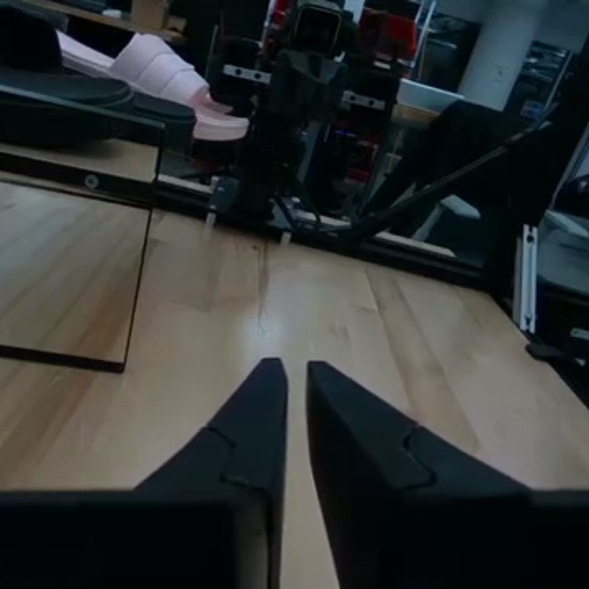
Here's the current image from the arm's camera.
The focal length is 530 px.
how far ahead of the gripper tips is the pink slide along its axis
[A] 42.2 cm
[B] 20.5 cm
A
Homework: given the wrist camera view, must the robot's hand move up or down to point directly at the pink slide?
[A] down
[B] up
B
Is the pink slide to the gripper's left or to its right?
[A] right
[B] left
B
